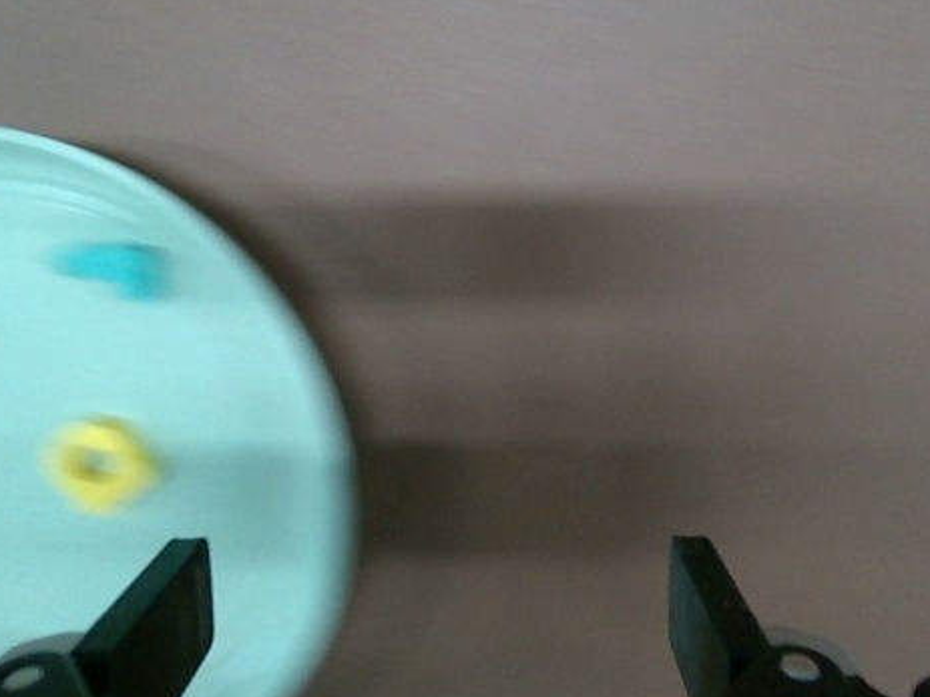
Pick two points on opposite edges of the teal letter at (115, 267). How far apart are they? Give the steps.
Actual span ≈ 3.4 cm
Opposite edges: (54, 260), (170, 275)
Span in pixels = √((170 − 54)² + (275 − 260)²) = 117 px
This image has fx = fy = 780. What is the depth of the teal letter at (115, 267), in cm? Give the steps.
Depth = focal length × actual span ÷ span in pixels = 780 × 3.4 ÷ 117 = 22.7 cm
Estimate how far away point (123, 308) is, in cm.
22.0
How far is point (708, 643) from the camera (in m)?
0.123
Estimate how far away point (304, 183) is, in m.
0.219
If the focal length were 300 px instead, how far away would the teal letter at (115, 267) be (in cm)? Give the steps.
Depth = focal length × actual span ÷ span in pixels = 300 × 3.4 ÷ 117 = 8.7 cm
